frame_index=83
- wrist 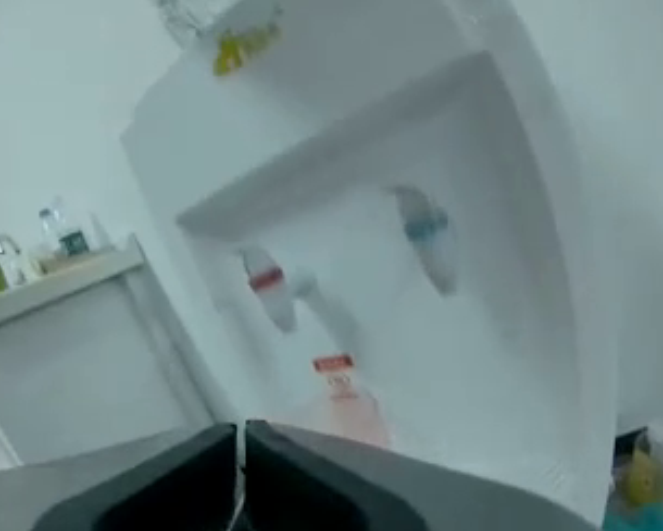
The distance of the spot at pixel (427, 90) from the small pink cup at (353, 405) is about nine inches.
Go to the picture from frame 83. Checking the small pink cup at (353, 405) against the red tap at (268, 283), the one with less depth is the red tap.
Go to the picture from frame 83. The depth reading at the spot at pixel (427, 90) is seven inches.
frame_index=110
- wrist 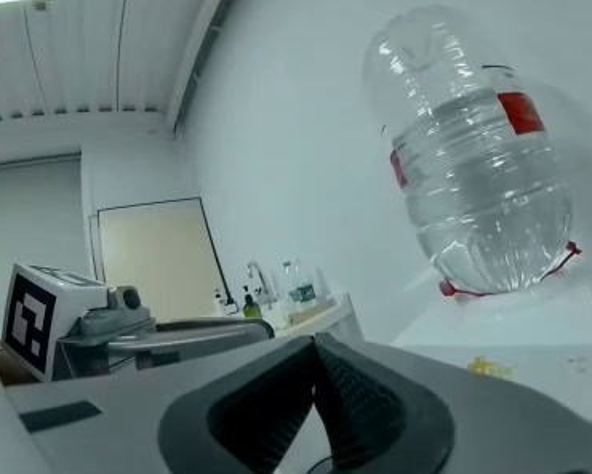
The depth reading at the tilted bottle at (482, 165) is nine inches.
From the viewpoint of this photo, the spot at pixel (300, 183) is thirty-eight inches away.
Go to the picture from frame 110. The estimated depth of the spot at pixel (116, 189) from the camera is sixty-six inches.
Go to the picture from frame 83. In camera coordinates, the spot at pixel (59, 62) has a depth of twenty-three inches.
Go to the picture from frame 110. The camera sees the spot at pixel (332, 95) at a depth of thirty inches.
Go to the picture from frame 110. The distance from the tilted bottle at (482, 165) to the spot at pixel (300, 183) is thirty inches.
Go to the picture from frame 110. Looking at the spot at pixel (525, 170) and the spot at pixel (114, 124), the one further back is the spot at pixel (114, 124).
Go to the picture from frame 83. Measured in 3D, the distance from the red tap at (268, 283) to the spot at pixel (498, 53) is seven inches.
